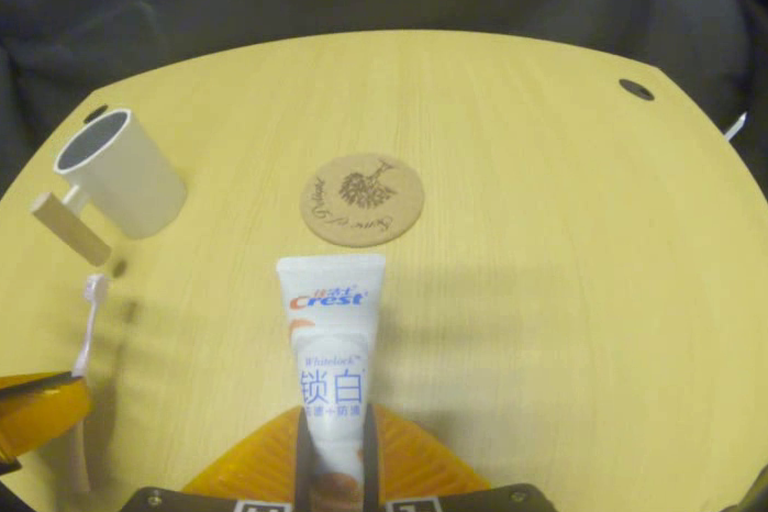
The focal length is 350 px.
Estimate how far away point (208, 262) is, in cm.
24.3
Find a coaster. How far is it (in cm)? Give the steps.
Location: (364, 195)
Edge pixels: (301, 200), (423, 200)
Apparent span = 423 - 301 = 122 px
True span ≈ 8.8 cm
Distance = focal length * true span / apparent span = 350 * 8.8 / 122 = 25.2 cm
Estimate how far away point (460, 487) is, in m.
0.076
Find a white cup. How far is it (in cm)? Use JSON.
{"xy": [110, 162], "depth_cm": 19.4}
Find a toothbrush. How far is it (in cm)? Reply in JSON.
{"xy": [96, 288], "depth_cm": 17.6}
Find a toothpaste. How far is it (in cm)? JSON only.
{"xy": [330, 285], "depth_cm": 13.0}
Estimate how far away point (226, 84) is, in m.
0.393
